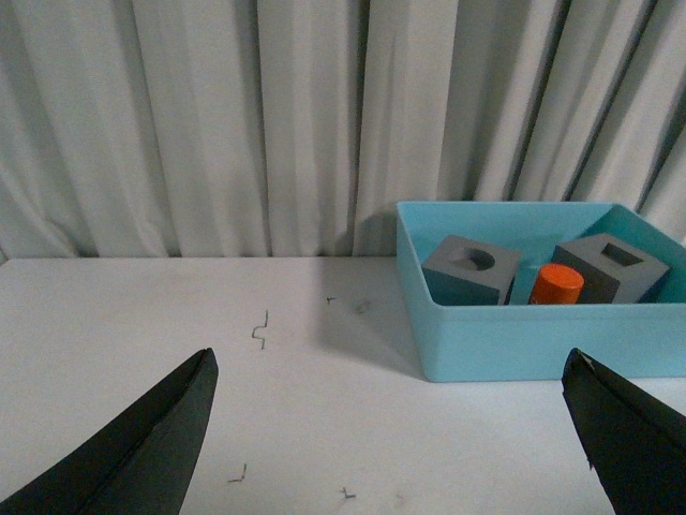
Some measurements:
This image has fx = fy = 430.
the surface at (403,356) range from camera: 473 millimeters
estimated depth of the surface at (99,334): 496 millimeters
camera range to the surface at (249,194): 583 millimeters
